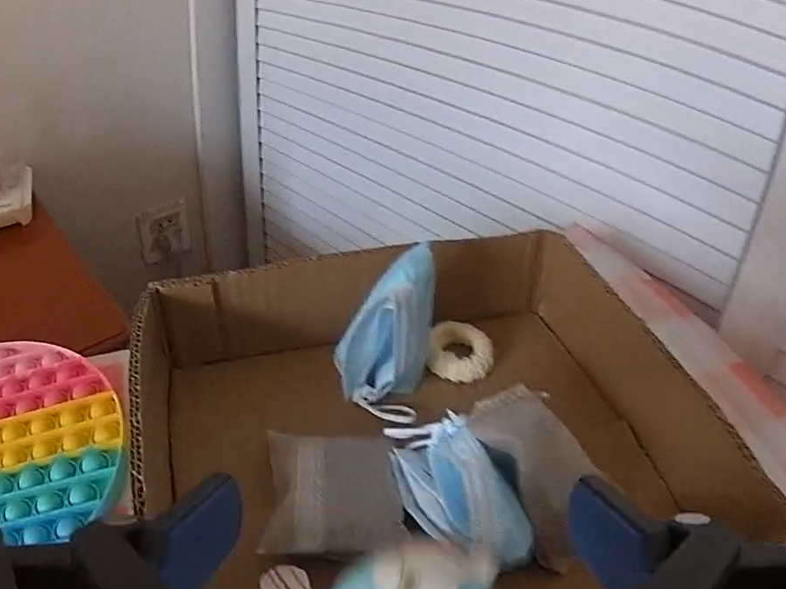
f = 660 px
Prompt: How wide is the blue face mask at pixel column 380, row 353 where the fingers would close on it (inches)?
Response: 1.6 in

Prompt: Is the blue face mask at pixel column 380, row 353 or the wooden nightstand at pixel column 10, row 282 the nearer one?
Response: the blue face mask

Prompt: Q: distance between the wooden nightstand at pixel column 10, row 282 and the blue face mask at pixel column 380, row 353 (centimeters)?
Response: 43.0 cm

